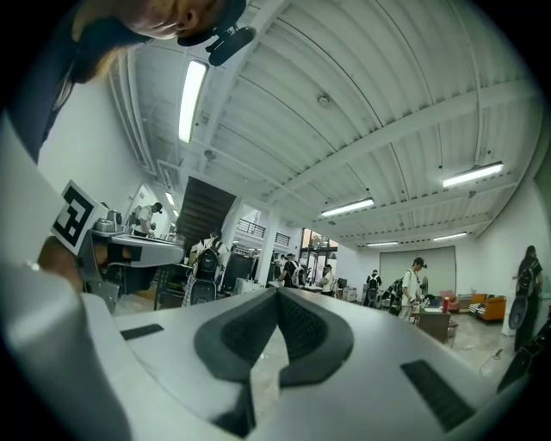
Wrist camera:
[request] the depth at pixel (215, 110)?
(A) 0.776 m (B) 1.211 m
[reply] B
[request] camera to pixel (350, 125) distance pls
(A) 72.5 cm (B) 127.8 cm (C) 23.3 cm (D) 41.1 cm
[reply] B
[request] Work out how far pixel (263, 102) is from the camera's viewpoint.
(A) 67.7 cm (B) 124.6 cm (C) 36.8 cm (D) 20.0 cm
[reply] B
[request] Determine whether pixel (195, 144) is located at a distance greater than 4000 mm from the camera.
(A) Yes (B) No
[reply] B
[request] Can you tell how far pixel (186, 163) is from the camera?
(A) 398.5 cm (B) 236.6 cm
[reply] B
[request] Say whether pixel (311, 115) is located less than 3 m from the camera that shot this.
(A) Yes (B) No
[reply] A
